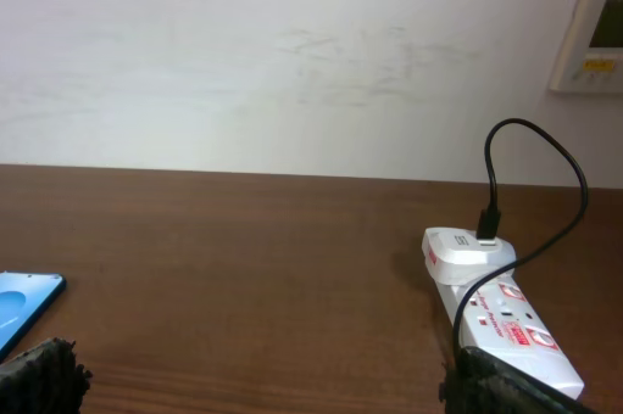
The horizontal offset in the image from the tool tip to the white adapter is 18.0 cm to the right.
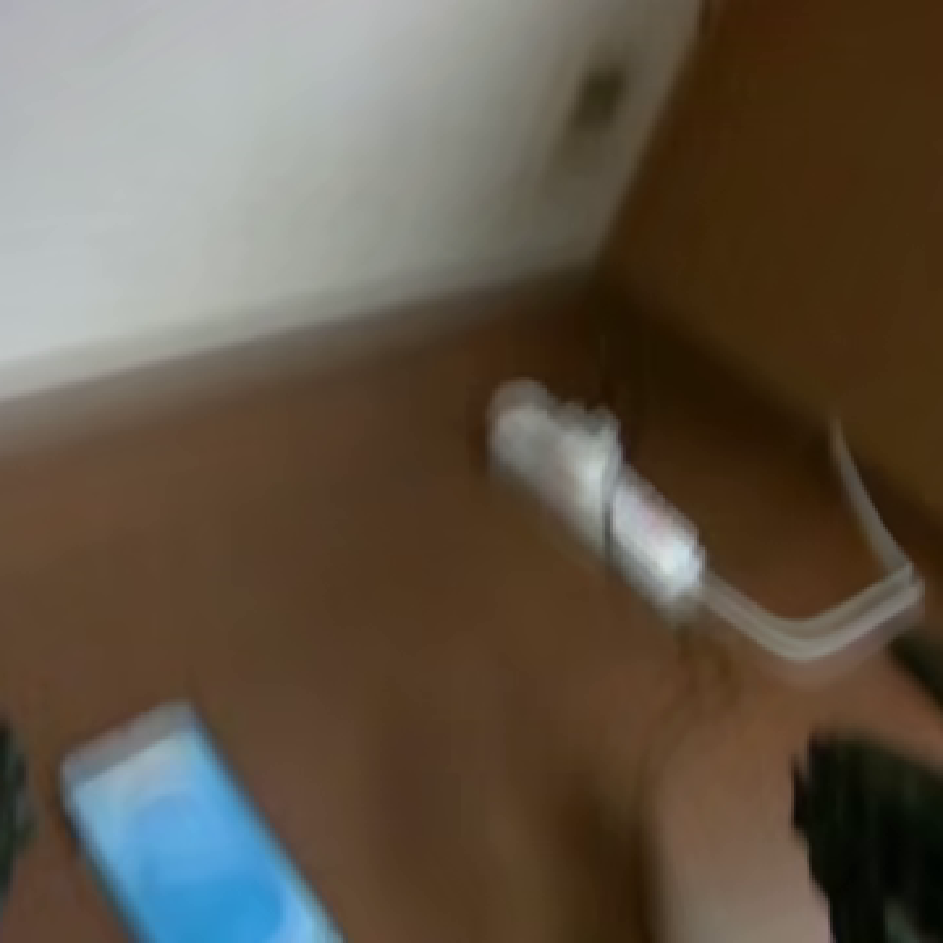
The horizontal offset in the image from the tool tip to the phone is 11.0 cm to the left.
